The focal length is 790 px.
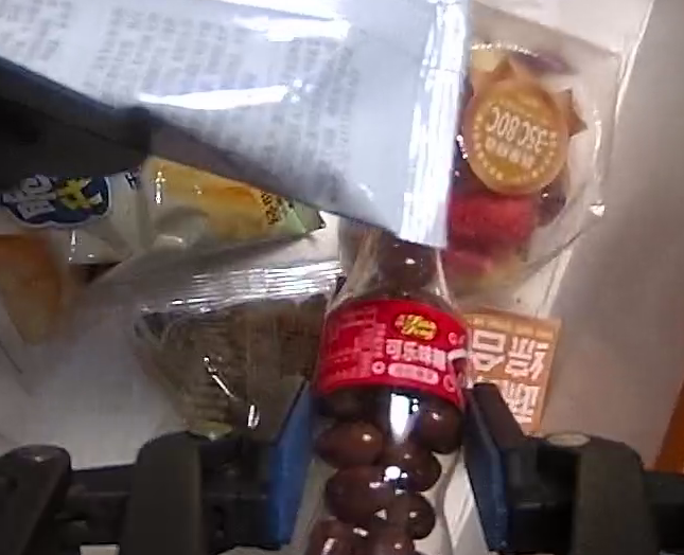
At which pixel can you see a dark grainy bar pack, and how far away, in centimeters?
(235,347), 21.7 centimeters

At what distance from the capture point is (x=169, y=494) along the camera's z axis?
85 mm

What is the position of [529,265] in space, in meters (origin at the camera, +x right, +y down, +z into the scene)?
(0.055, -0.003, 0.230)

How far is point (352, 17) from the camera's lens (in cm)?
12.8

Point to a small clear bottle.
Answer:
(389, 432)

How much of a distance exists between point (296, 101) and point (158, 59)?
23 mm

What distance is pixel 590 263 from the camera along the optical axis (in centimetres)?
24.9

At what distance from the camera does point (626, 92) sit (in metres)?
0.28

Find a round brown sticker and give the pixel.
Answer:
[516, 157]

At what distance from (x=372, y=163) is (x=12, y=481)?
0.244 feet

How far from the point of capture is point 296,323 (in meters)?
0.21

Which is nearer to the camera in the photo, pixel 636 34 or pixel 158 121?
pixel 158 121

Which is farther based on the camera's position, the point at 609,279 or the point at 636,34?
the point at 636,34

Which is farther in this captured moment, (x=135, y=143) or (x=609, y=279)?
(x=609, y=279)

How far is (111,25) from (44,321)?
133mm

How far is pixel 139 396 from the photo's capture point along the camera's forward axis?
24.4cm

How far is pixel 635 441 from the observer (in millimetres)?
170

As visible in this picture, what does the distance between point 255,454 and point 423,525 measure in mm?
38

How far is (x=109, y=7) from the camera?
120 millimetres

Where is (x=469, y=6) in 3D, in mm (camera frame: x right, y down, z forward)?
(23, -48, 136)
